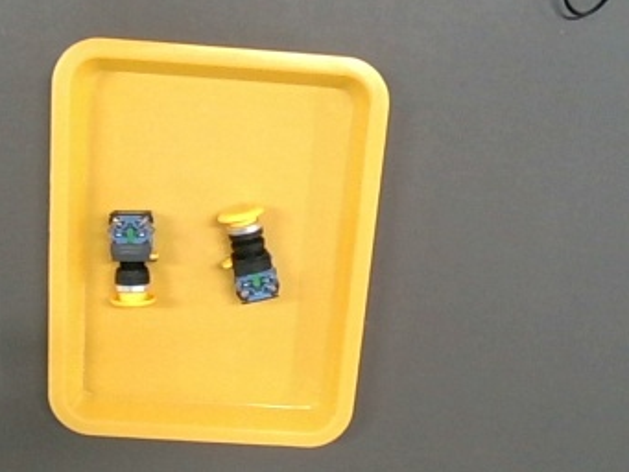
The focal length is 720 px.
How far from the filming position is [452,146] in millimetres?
625

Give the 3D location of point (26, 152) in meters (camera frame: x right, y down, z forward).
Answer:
(-0.241, -0.071, 0.578)

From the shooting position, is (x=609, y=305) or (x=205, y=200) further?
(x=609, y=305)

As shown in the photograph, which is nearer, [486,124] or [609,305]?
[486,124]

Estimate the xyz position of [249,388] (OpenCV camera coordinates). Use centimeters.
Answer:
(-5.9, 13.9, 64.2)

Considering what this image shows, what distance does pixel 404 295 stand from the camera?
0.645 meters

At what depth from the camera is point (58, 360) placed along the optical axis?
0.588 m

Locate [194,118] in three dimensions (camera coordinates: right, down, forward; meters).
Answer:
(-0.100, -0.097, 0.590)

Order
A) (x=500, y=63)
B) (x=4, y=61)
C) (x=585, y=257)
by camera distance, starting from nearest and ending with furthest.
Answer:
(x=4, y=61), (x=500, y=63), (x=585, y=257)

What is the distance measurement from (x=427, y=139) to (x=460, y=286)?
134mm

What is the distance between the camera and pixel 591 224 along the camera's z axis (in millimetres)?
654

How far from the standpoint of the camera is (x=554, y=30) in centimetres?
61.8

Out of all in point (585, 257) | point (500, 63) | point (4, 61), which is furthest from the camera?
point (585, 257)

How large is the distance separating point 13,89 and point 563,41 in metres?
0.452

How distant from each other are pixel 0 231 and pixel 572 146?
493 mm

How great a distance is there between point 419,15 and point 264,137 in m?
0.158

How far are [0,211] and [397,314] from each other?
1.174 ft

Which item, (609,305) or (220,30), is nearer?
(220,30)

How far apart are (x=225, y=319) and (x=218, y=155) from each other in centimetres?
14.4

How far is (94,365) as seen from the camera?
0.618 meters

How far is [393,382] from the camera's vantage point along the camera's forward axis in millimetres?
659

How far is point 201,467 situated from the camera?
0.651m

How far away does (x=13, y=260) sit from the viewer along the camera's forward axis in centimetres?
59.3
